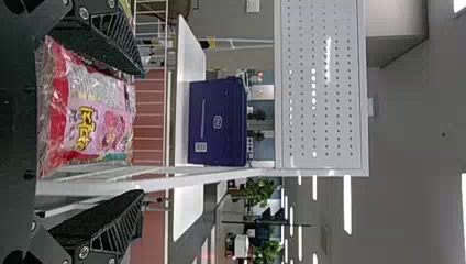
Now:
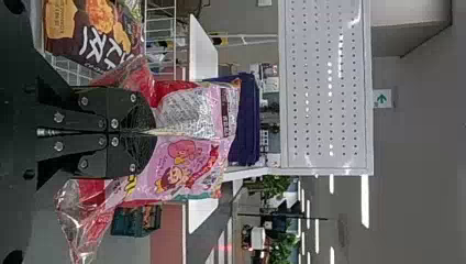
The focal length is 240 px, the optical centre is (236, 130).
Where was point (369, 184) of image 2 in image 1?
[352, 189]
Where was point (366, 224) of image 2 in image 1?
[348, 231]
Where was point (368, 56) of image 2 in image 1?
[363, 57]
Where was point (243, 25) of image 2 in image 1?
[231, 31]
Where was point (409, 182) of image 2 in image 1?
[389, 188]
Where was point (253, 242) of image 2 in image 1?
[236, 250]
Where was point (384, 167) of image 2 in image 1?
hidden
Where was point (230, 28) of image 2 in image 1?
[218, 32]
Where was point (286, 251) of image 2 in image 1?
[269, 259]
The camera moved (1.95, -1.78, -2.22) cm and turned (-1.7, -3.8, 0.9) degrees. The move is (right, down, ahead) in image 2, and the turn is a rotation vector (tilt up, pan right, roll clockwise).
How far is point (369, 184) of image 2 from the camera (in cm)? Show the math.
Same point in image 1: (352, 189)
Lens distortion: small
Without the rotation = (352, 189) rotated by (1.7, 3.8, -0.9) degrees = (372, 181)
Disparity in x = 372 - 369 = 3 px, too small to triangulate
Estimated depth ≈ 354.4 cm
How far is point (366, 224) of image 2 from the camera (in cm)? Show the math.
Same point in image 1: (348, 231)
Lens distortion: small
Without the rotation = (348, 231) rotated by (1.7, 3.8, -0.9) degrees = (368, 224)
Disparity in x = 368 - 366 = 2 px, too small to triangulate
Estimated depth ≈ 369.1 cm
